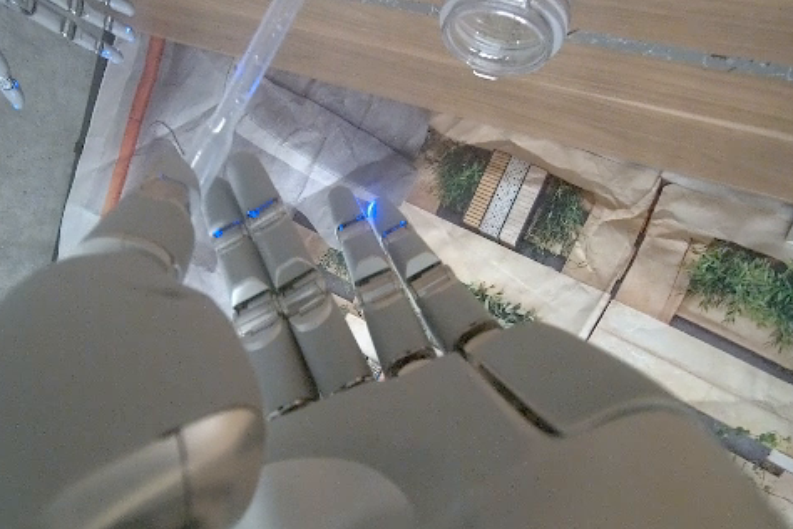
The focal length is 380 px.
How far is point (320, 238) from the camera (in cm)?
70.6
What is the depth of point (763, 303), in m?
0.50
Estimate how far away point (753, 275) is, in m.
0.50
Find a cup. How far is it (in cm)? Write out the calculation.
Pixel: (507, 19)
Endpoints: (440, 30), (567, 30)
Apparent size = 567 - 440 = 127 px
Actual size ≈ 7.3 cm
Distance = focal length × actual size / apparent size = 380 × 7.3 / 127 = 21.8 cm
